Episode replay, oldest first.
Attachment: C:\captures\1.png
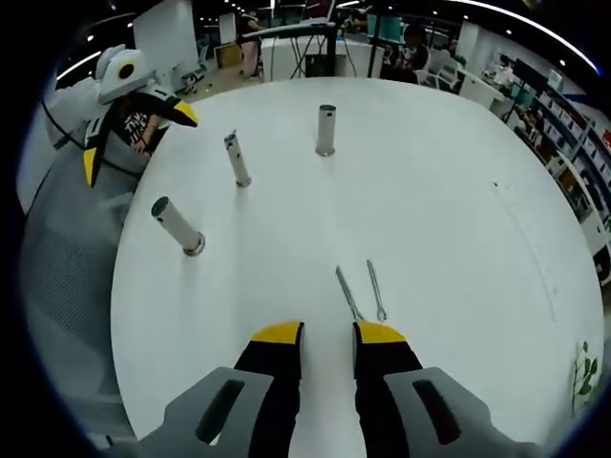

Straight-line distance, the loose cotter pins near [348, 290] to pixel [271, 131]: 10 in.
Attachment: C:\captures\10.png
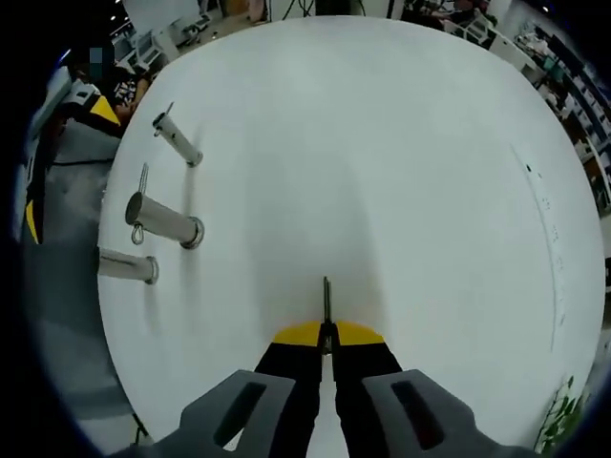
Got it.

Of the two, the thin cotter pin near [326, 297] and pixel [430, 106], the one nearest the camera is the thin cotter pin near [326, 297].
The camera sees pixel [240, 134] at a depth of 6 in.
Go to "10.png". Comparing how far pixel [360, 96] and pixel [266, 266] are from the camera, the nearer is pixel [266, 266].
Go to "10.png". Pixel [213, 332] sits 5 in from the camera.
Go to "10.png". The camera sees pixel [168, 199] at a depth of 6 in.
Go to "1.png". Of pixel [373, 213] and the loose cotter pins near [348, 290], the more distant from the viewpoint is pixel [373, 213].
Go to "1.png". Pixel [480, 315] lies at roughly 6 in from the camera.
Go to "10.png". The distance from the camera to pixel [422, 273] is 5 in.
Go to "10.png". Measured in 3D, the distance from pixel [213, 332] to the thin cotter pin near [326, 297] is 3 in.
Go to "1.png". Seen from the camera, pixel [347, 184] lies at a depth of 9 in.
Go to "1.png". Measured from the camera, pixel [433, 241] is 7 in away.
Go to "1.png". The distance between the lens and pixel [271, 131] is 11 in.
